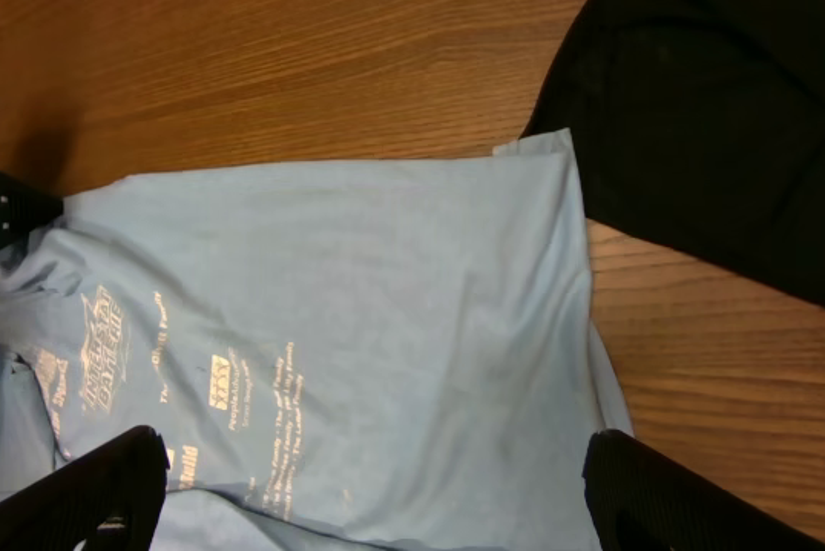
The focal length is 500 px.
Q: Suppose the black garment at (707, 89) gets flicked horizontally so it crosses the whole picture before leaving. Does it go right or left?
A: left
Q: To tow the black garment at (707, 89) closer to the centre of the photo, which side of it should the rope be tied to, right or left?
A: left
